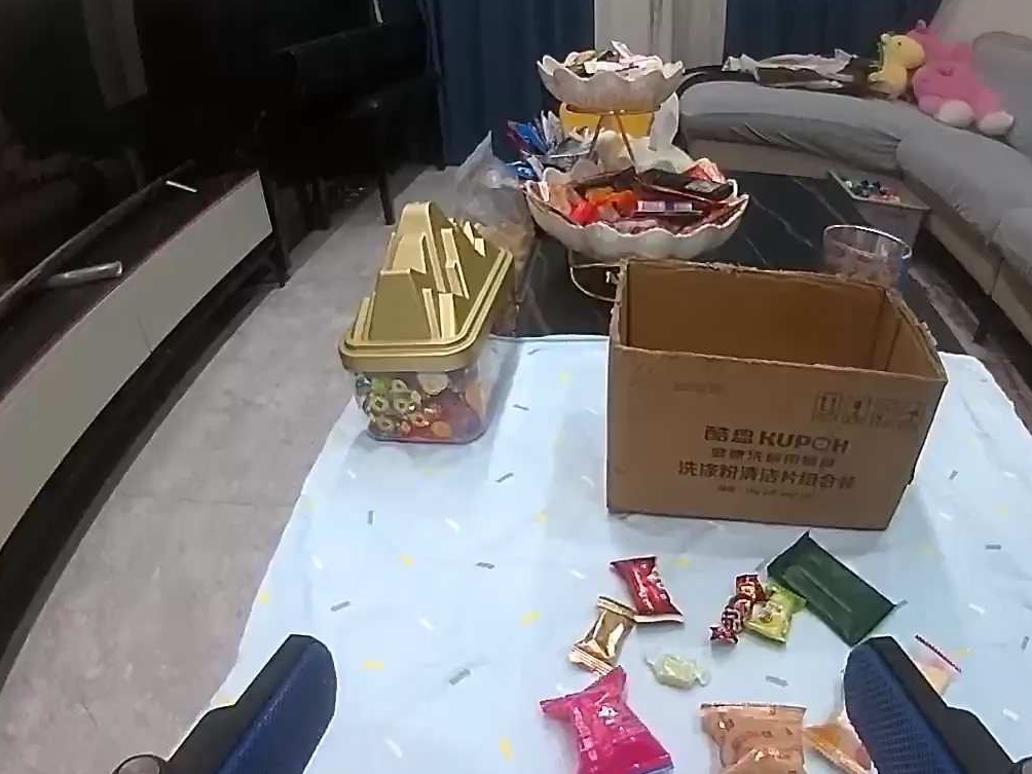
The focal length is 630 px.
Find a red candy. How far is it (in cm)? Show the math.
Position in the image: (647, 588)
Opposite edges: (631, 558), (660, 623)
Span in the image = sqrt((660 - 631)^2 + (623 - 558)^2) = 71 px
Actual span ≈ 5.0 cm
Distance = focal length * actual span / span in the image = 630 * 5.0 / 71 = 44.4 cm
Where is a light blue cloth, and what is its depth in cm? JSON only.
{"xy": [434, 588], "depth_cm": 44.2}
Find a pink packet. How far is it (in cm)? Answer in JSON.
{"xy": [609, 732], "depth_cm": 33.9}
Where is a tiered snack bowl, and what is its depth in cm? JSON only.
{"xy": [634, 208], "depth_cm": 70.1}
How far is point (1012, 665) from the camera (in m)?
0.37
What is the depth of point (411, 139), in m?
2.29
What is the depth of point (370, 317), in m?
0.50
